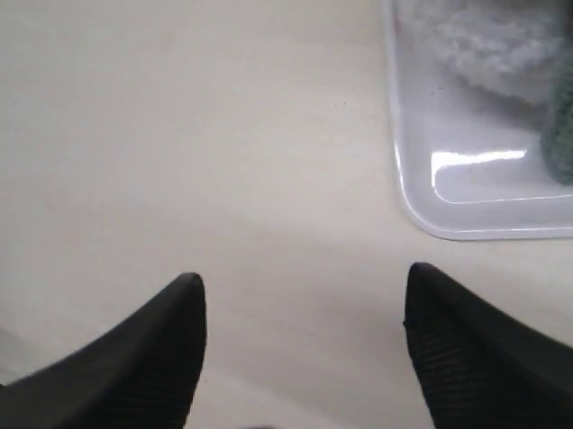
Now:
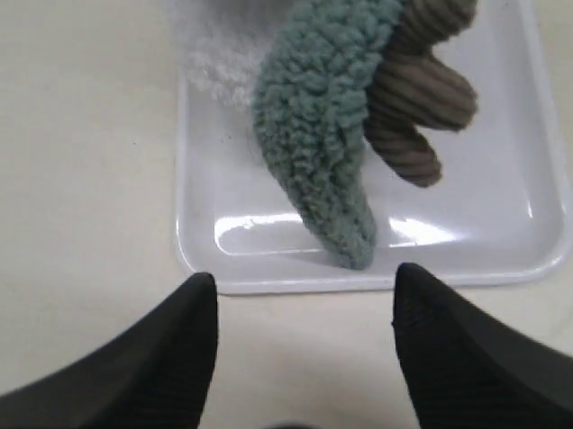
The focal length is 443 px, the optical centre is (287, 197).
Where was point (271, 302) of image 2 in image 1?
[499, 247]
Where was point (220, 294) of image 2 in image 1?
[445, 239]
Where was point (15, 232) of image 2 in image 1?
[256, 188]
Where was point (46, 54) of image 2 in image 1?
[254, 25]
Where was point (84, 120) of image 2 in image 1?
[297, 85]
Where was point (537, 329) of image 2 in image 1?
out of view
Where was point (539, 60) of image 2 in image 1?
out of view
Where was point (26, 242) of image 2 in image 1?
[266, 196]
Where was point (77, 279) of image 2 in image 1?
[313, 226]
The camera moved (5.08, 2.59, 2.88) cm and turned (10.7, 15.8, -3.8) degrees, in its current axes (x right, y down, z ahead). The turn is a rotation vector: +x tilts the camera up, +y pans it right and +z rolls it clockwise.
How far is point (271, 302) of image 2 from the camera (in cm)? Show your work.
Match in image 1: (499, 247)
Lens distortion: small
Without the rotation = (499, 247) rotated by (-10.7, -15.8, 3.8) degrees = (362, 335)
Shift in x = 362 − 271 = 91 px
Pixels from centre = 362 − 287 = 75 px
Depth = (focal length × move right − pixels from centre × move ahead) / shift = (443 × 5.08 − 75 × 2.88) / 91 = (2250.44 − 216) / 91 = 2034.44 / 91 = 22.4 cm
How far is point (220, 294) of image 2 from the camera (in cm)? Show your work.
Match in image 1: (445, 239)
Lens distortion: small
Without the rotation = (445, 239) rotated by (-10.7, -15.8, 3.8) degrees = (314, 327)
Shift in x = 314 − 220 = 94 px
Pixels from centre = 314 − 287 = 27 px
Depth = (focal length × move right − pixels from centre × move ahead) / shift = (443 × 5.08 − 27 × 2.88) / 94 = (2250.44 − 77.76) / 94 = 2172.68 / 94 = 23.1 cm
